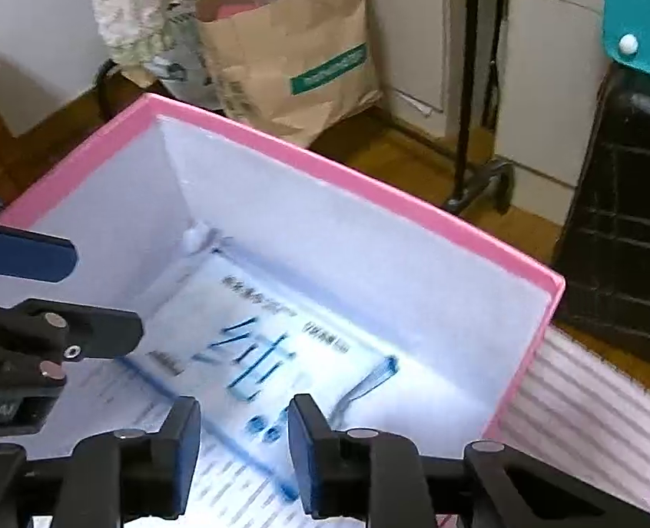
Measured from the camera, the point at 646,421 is 0.258 m away.
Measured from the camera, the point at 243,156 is 0.256 m away.
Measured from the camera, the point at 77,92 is 1.425 m away.
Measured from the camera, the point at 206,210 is 0.314 m away.
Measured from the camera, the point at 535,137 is 1.038 m away.
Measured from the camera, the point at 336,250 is 0.264 m away.
